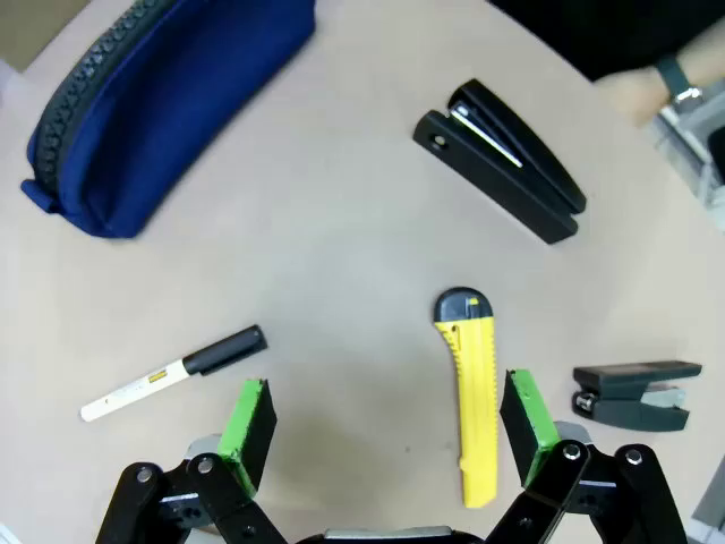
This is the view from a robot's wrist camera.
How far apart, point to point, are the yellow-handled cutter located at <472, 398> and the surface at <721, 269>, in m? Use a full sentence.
The real-world distance between the yellow-handled cutter located at <472, 398> and the surface at <721, 269> is approximately 0.294 meters.
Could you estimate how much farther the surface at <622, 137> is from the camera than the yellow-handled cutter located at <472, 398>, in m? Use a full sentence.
Along the depth axis, the surface at <622, 137> lies beyond the yellow-handled cutter located at <472, 398> by 0.047 meters.
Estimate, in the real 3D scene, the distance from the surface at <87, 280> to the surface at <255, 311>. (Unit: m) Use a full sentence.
The surface at <255, 311> lies at a distance from the surface at <87, 280> of about 0.117 meters.
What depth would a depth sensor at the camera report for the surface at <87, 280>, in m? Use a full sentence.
From the lens, the surface at <87, 280> is about 0.229 meters away.
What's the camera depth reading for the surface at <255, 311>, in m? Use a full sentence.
In camera coordinates, the surface at <255, 311> has a depth of 0.241 meters.
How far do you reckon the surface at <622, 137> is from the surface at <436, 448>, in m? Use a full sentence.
The surface at <622, 137> and the surface at <436, 448> sit about 0.288 meters from each other.
